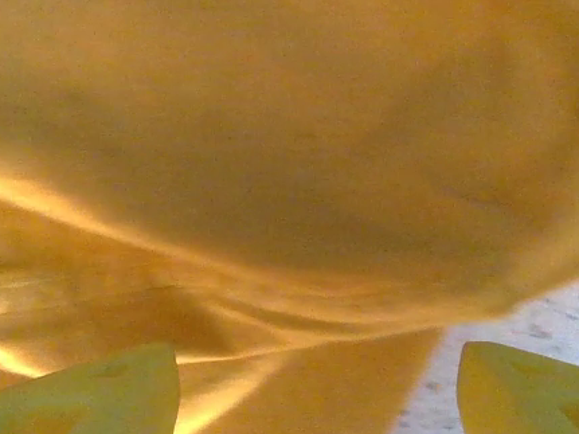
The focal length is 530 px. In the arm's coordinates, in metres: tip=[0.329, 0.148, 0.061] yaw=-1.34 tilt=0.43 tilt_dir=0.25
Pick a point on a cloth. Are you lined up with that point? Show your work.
Cloth: pixel (282, 112)
Going straight down, the gripper lands at: (318, 341)
Error right in the image ≈ -0.006 m
Error up in the image ≈ 0.047 m
Image right, in the arm's axes = (cos(yaw), sin(yaw)) = (cos(-1.34), sin(-1.34)) = (0.229, -0.973)
Image up, in the arm's axes = (-sin(yaw), cos(yaw)) = (0.973, 0.229)
Move = error right * image right + error up * image up = -0.006 * (0.229, -0.973) + 0.047 * (0.973, 0.229) = (0.044, 0.017) m
New position = tip + move = (0.329, 0.148) + (0.044, 0.017) = (0.373, 0.165) m
Length of the move = sqrt(0.044^2 + 0.017^2) = 0.047 m
Lined up (within 0.02 m)? 0.047 >= 0.02, so no
